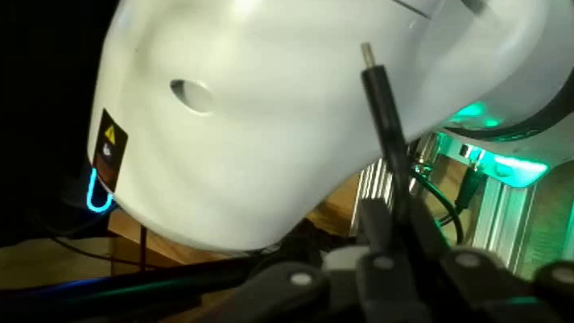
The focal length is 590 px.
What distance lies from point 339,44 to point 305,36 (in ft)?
0.036

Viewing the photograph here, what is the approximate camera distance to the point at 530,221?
509 millimetres

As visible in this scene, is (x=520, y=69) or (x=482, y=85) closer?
(x=482, y=85)

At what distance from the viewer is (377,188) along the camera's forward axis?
573mm

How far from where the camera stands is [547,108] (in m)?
0.354

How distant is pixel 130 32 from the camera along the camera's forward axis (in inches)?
7.93

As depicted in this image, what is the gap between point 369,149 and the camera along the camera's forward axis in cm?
21.6

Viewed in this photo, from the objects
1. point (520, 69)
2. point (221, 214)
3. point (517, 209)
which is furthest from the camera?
point (517, 209)

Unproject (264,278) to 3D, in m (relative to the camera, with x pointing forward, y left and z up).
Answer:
(0.119, 0.005, -0.024)

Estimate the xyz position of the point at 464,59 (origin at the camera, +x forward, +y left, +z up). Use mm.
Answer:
(240, -72, 42)

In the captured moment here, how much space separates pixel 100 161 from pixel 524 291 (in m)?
0.155

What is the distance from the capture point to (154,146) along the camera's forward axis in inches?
7.93

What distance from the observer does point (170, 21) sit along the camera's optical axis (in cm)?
19.0

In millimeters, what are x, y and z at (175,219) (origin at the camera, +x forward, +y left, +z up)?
(211, 40, -21)

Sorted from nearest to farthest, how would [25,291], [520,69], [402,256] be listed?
1. [402,256]
2. [520,69]
3. [25,291]

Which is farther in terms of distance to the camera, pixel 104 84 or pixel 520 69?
pixel 520 69

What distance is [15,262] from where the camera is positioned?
1.881m

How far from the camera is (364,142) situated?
0.692ft

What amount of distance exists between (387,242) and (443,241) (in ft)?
0.047

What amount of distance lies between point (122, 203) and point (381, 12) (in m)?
0.112

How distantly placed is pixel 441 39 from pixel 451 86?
0.068 feet

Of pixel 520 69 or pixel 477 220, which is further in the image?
pixel 477 220

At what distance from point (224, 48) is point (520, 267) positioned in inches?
16.47
